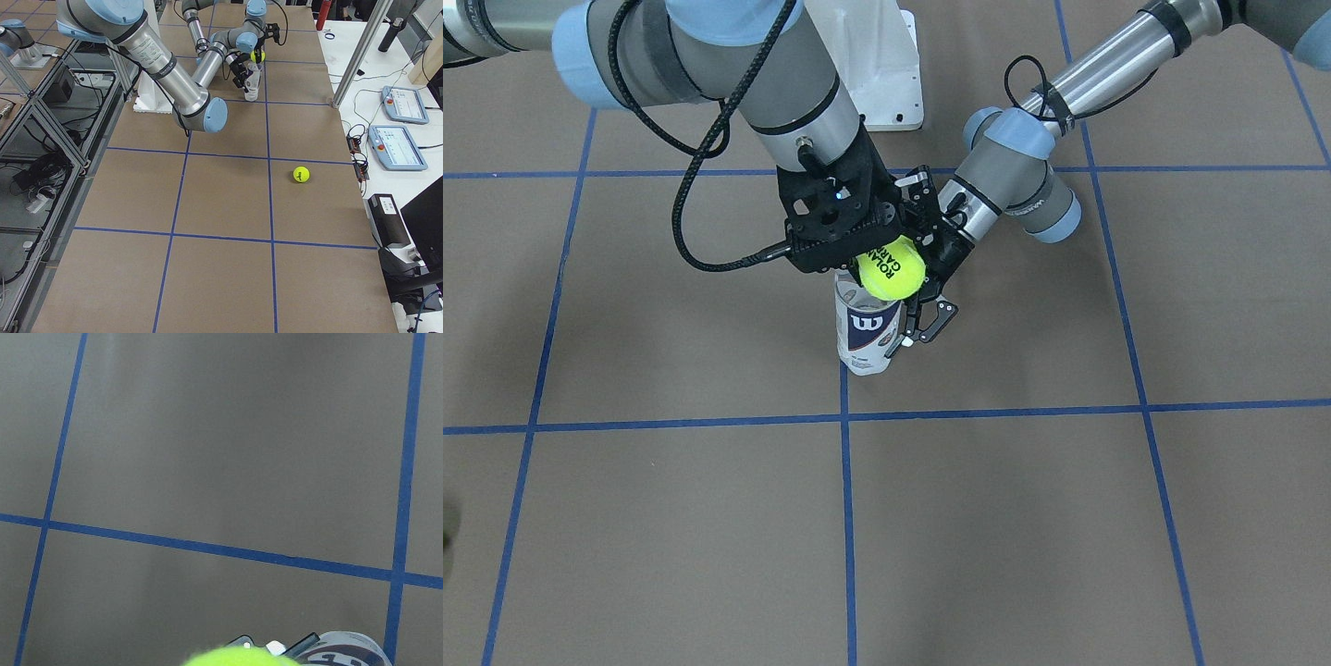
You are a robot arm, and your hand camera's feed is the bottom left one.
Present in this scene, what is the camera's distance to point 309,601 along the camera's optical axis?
38.2 cm

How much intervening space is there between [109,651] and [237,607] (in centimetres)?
15.6

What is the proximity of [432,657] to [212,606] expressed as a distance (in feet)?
0.65

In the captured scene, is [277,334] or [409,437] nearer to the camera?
[409,437]

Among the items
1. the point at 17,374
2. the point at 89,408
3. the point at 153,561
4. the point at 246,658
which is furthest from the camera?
the point at 17,374

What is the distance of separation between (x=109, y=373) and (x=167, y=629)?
1.046ft

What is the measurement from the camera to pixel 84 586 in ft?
1.54

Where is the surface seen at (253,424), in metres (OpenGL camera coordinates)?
(0.033, 0.078, -0.436)

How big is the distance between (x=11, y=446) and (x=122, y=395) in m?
0.18

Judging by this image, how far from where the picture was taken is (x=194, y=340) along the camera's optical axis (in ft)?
1.58

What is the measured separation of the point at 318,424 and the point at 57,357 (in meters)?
0.36

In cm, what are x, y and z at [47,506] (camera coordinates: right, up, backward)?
(-21.9, -0.8, -50.9)

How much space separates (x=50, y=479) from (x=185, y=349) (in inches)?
9.15

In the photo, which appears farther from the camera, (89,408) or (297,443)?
(89,408)

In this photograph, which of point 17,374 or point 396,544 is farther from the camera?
point 17,374

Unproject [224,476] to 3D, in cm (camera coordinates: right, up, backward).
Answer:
(0.3, 2.4, -43.5)

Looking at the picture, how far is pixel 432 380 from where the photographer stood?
1.260 ft

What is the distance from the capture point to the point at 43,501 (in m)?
0.51

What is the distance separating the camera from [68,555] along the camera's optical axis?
484 mm

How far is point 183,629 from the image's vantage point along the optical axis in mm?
419

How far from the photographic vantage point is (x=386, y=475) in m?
0.38

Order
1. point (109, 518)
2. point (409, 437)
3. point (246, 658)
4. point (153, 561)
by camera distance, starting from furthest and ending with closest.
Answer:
point (109, 518), point (153, 561), point (409, 437), point (246, 658)

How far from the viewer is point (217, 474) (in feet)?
1.44
